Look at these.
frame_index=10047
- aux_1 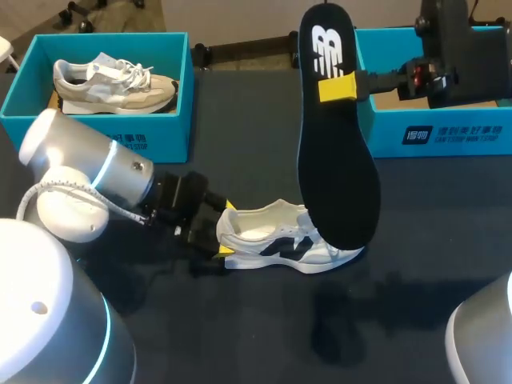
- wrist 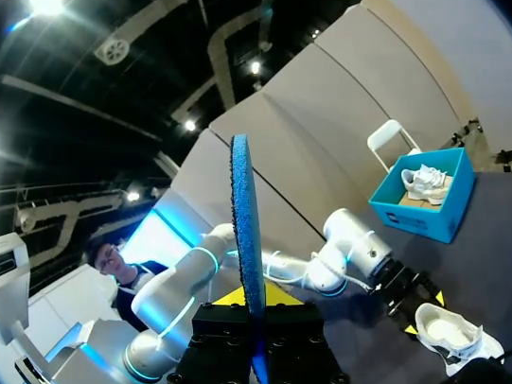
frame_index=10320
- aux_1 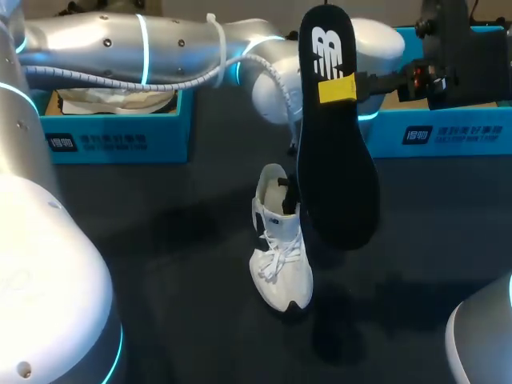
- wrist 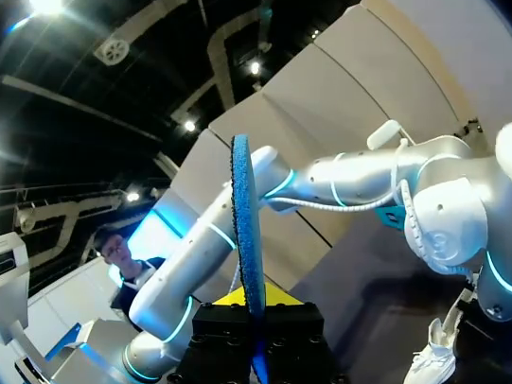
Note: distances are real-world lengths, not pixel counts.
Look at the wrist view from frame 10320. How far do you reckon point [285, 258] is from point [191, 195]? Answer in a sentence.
The actual distance between point [285, 258] and point [191, 195] is close to 114 centimeters.

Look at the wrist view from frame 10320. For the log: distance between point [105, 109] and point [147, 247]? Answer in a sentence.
Taking depth into account, point [105, 109] and point [147, 247] are 361 centimeters apart.

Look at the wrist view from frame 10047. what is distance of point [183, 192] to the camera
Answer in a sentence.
From where the picture was taken, point [183, 192] is about 197 centimeters away.

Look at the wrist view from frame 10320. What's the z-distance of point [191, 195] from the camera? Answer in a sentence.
Point [191, 195] lies at roughly 195 centimeters from the camera.

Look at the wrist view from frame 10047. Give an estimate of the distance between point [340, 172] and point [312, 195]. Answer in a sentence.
A straight line from point [340, 172] to point [312, 195] would be 47 centimeters long.

